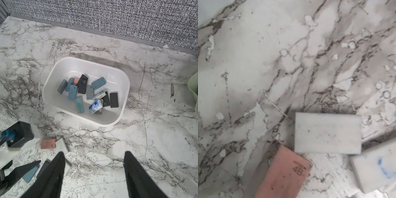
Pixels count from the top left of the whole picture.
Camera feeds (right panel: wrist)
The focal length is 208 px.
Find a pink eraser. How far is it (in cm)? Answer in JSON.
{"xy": [279, 185], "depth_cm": 13.1}
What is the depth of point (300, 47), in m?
0.14
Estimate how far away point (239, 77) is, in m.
0.13
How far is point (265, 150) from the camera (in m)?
0.14
